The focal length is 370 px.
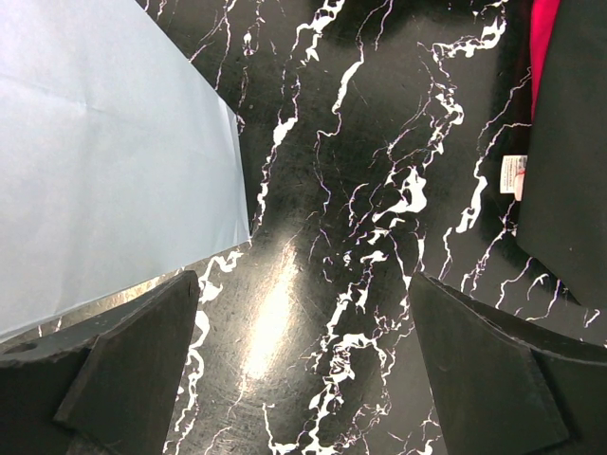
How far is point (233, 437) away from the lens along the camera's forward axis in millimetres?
344

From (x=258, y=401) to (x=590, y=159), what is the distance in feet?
1.09

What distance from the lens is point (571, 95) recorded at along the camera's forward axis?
0.862 ft

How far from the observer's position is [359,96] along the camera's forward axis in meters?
0.32

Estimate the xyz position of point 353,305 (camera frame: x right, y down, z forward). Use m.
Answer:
(0.041, 0.066, 0.331)

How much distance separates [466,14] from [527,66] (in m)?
0.07

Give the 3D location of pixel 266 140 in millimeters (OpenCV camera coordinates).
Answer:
(-36, -79, 324)

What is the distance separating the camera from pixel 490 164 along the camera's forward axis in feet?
1.05

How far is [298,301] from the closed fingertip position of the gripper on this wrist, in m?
0.19

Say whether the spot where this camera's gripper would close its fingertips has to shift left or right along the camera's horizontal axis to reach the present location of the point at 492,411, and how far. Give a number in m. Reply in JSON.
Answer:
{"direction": "right", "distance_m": 0.043}

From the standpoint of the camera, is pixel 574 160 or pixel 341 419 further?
pixel 341 419

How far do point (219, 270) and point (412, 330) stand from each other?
180mm

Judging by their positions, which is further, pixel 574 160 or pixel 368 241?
pixel 368 241

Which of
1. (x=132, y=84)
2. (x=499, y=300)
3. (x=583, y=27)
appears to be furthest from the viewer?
(x=499, y=300)

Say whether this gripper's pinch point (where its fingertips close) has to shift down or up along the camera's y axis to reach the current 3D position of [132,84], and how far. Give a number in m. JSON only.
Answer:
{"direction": "up", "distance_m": 0.072}

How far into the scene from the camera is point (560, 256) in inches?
10.99

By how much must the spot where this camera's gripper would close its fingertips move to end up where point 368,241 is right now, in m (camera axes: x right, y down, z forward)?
(0.056, -0.011, 0.178)

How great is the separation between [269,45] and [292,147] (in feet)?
0.29

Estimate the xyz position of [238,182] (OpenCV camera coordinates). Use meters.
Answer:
(-0.056, -0.040, 0.303)

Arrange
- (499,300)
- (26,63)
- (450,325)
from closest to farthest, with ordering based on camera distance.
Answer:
1. (26,63)
2. (450,325)
3. (499,300)

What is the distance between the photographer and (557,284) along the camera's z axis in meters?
0.32

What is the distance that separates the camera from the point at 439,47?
1.028 ft

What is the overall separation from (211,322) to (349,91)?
23.8cm

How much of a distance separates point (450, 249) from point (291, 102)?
18.9cm

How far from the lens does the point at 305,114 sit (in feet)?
1.05

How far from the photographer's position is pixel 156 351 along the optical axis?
0.11 meters

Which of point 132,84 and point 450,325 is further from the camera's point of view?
point 132,84
